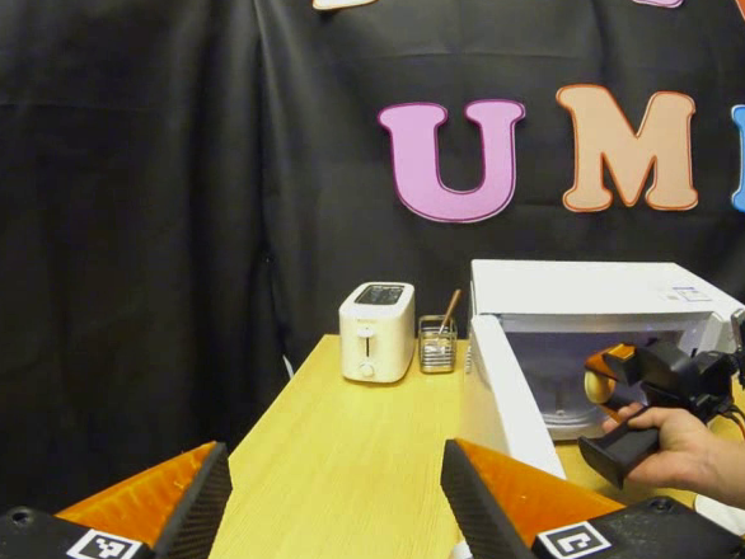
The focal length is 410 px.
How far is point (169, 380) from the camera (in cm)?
66.5
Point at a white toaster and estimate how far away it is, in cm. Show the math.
Pixel: (376, 332)
Opposite edges: (338, 333), (412, 333)
Size in pixels = 412 - 338 = 74 px
Physical size: about 12.8 cm
Distance = focal length * physical size / size in pixels = 410 * 12.8 / 74 = 70.9 cm
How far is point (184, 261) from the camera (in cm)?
71.9
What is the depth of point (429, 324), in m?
0.779
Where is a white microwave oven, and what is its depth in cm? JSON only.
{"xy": [599, 292], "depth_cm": 46.2}
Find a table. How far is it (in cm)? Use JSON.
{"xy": [343, 489], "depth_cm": 44.3}
